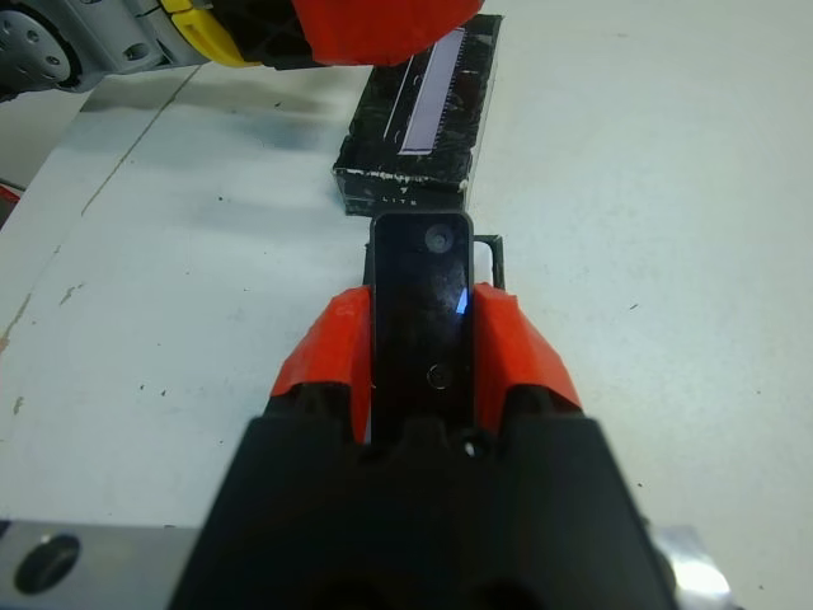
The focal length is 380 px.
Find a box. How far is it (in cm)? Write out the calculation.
Pixel: (408, 155)
Endpoints: (359, 100), (482, 128)
Apparent size = sqrt((482 - 359)^2 + (128 - 100)^2) = 126 px
True size: about 5.7 cm
Depth = focal length * true size / apparent size = 380 * 5.7 / 126 = 17.2 cm
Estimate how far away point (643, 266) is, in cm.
15.5
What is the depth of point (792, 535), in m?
0.11
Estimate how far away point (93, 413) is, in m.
0.14
